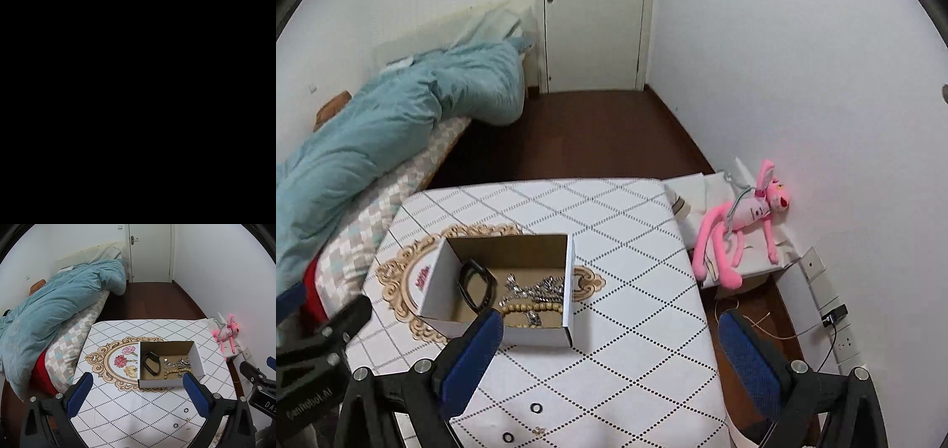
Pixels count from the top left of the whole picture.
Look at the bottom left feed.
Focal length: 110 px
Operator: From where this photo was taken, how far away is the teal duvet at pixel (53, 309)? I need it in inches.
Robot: It's 13 inches away.
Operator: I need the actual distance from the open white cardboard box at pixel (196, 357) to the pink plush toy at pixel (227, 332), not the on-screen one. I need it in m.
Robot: I'd say 0.66 meters.
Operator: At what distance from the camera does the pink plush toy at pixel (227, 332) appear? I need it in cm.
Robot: The depth is 65 centimeters.
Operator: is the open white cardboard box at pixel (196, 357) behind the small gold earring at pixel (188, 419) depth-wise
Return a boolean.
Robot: True
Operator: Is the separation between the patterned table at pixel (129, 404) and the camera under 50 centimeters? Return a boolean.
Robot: True
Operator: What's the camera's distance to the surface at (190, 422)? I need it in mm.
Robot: It's 198 millimeters away.
